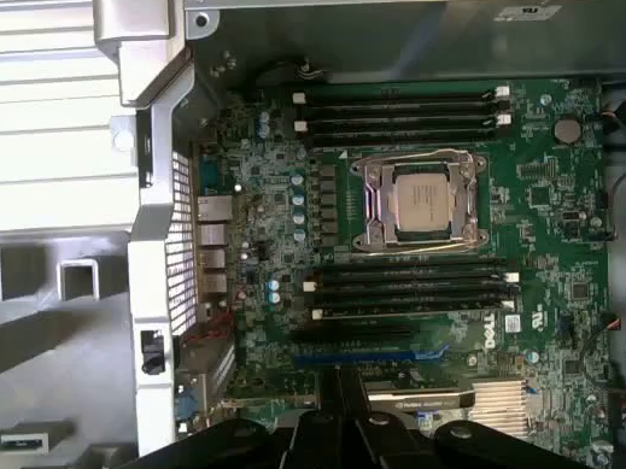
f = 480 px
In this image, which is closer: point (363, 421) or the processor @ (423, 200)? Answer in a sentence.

Point (363, 421) is closer to the camera.

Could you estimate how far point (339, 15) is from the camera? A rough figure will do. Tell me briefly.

Estimated at 9 inches.

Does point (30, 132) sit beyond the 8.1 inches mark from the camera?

Yes

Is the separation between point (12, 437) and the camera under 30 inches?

Yes

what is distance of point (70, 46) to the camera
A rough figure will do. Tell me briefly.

Looks like 15 inches.

